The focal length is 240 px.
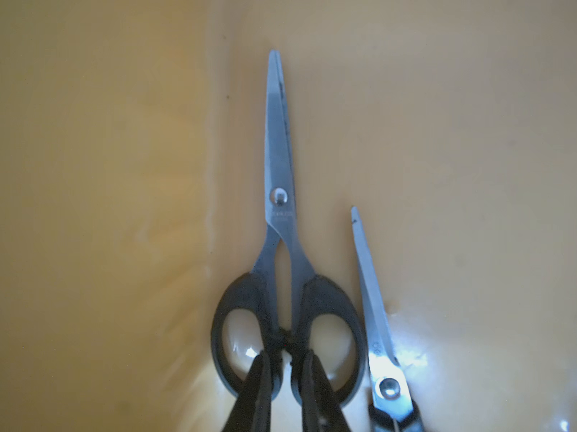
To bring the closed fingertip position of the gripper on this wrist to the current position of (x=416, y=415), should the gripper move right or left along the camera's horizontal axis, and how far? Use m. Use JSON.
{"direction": "right", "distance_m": 0.052}

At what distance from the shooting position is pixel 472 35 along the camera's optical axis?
8.5cm

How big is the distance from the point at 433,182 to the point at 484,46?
0.149 ft

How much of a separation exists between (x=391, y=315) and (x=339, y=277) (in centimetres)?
2.6

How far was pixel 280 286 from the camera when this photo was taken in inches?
4.10

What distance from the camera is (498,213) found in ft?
0.29

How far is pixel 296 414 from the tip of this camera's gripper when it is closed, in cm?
3.0

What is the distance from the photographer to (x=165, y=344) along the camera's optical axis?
0.337ft

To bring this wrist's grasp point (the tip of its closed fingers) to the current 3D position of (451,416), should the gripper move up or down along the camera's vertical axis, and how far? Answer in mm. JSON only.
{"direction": "down", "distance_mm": 26}

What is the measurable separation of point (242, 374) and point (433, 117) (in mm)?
127

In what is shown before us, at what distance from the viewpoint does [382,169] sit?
0.09 meters

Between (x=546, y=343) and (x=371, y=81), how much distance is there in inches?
4.52

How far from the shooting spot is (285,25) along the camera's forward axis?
92 millimetres

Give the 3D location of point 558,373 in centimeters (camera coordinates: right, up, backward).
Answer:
(10.5, -5.7, -9.0)

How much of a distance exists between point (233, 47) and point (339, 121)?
0.05 m

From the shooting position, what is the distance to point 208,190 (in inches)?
4.12

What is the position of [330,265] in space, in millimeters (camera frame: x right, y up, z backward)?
(17, -20, -100)

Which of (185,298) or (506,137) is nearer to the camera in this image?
(506,137)

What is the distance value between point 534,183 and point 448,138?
0.03 m

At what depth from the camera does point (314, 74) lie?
0.303 feet

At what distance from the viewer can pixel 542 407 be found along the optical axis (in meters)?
0.09

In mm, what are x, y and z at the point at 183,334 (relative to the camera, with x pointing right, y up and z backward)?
(-47, -50, -106)

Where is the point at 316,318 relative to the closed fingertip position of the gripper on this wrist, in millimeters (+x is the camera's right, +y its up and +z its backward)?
(11, 12, -9)
